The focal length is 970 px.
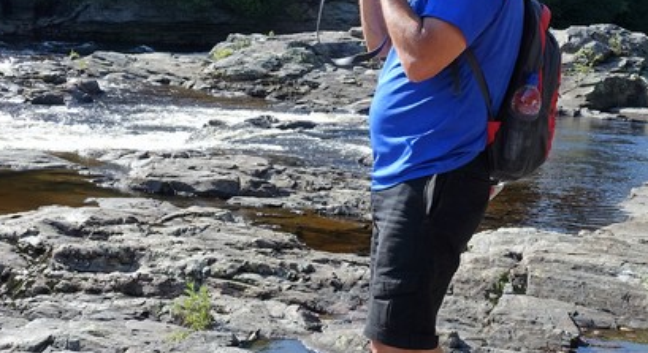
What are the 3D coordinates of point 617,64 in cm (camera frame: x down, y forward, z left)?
(-373, 3173, -973)

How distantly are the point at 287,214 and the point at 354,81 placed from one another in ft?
52.9

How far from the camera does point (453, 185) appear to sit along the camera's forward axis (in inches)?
131

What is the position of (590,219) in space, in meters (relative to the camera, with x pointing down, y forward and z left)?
(0.62, 13.91, -3.87)

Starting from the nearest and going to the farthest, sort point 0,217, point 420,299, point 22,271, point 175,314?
point 420,299, point 175,314, point 22,271, point 0,217

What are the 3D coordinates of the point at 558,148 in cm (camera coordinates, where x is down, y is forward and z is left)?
(-63, 2103, -515)

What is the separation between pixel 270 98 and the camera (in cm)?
2736

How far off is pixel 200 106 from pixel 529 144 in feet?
70.9

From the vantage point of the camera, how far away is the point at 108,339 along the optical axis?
6431mm

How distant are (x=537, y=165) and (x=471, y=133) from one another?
0.33m

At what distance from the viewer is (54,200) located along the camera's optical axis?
42.8 ft

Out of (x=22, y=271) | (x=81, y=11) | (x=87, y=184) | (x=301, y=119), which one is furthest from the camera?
(x=81, y=11)

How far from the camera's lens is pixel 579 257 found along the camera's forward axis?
9.24 m

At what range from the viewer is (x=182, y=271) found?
28.7ft

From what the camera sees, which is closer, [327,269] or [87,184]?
[327,269]

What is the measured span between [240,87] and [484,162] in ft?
84.4

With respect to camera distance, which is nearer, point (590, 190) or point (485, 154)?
point (485, 154)

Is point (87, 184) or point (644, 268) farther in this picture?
point (87, 184)

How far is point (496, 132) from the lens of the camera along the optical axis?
3.39 meters

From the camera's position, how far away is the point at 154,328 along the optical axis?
691 cm

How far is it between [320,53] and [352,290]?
2304 cm

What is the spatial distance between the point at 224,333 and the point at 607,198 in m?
10.2

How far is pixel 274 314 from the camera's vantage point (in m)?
7.75
